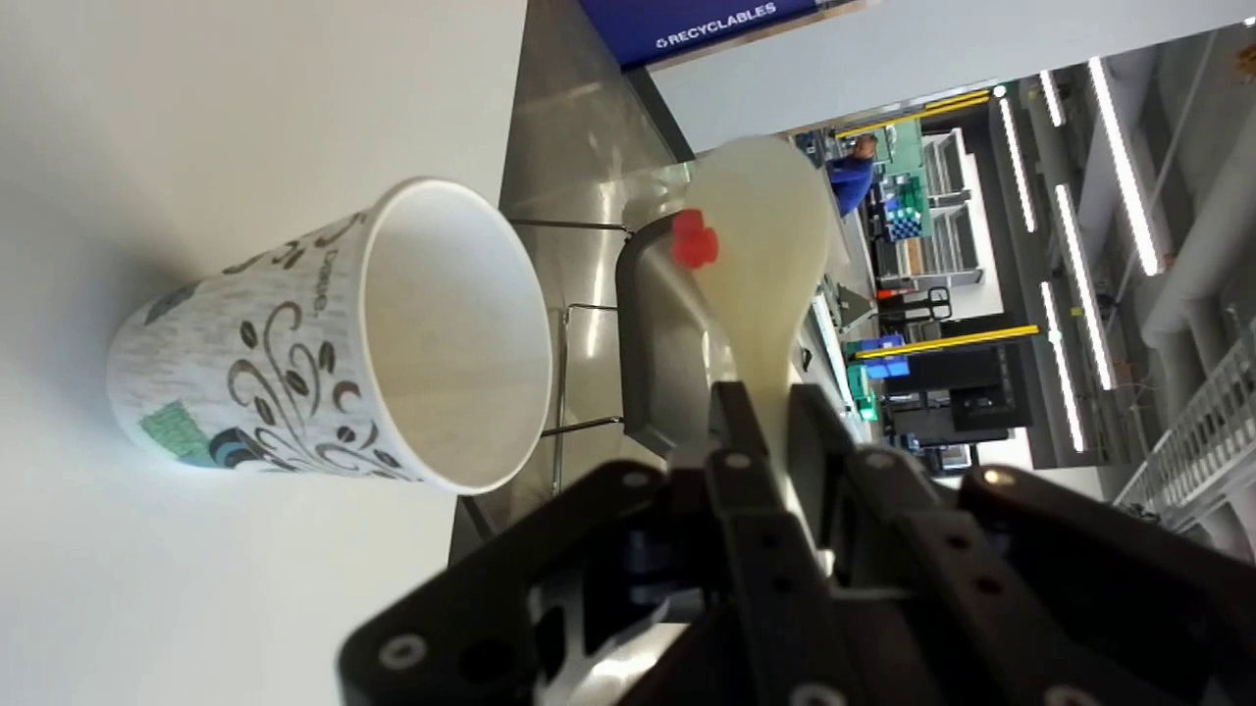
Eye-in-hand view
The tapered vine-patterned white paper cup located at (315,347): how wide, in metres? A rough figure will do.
Maybe 0.07 metres.
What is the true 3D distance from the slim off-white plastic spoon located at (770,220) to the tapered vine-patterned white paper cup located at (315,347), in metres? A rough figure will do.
0.12 metres or so.
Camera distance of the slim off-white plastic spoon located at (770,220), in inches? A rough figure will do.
The slim off-white plastic spoon located at (770,220) sits about 7 inches away.
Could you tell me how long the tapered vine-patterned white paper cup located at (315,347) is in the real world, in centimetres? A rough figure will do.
13 centimetres, roughly.
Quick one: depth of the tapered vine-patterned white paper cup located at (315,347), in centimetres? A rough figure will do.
17 centimetres or so.
